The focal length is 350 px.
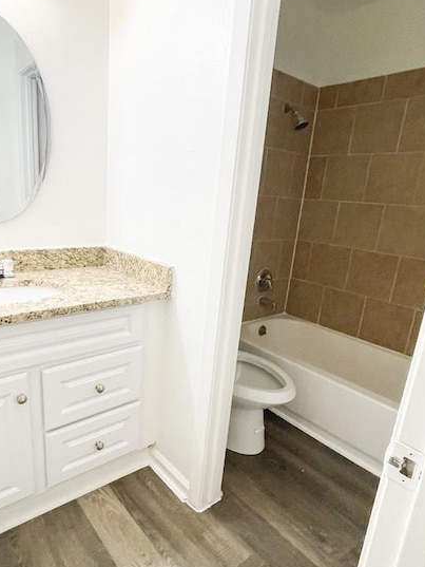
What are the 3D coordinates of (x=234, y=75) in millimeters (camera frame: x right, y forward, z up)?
(56, 1104, 618)

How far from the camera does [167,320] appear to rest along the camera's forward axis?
1483mm

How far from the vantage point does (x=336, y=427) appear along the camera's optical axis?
6.22 ft

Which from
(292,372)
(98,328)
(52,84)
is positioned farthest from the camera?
(292,372)

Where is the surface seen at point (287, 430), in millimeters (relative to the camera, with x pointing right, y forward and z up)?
(407, 2033, -834)

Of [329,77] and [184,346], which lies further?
[329,77]

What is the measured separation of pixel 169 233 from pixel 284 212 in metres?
1.35

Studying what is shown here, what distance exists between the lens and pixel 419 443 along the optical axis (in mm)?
499

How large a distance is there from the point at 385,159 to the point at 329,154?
352 mm

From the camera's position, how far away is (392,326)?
2.32m

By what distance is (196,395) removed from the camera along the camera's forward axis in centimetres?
138

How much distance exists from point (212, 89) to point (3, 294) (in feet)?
3.64

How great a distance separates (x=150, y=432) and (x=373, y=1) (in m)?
2.66

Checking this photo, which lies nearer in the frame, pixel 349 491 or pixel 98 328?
pixel 98 328

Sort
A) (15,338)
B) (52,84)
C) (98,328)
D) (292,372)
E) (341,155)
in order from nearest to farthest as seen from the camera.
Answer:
(15,338) < (98,328) < (52,84) < (292,372) < (341,155)

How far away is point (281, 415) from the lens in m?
2.13

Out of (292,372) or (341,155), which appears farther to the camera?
(341,155)

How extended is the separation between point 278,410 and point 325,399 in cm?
33

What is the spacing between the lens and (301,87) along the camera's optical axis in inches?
93.9

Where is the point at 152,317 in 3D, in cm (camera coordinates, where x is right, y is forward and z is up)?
(-26, 145, -14)

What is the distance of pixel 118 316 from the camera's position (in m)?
1.33

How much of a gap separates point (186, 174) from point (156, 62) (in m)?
0.48

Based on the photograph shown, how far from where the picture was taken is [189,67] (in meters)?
1.25
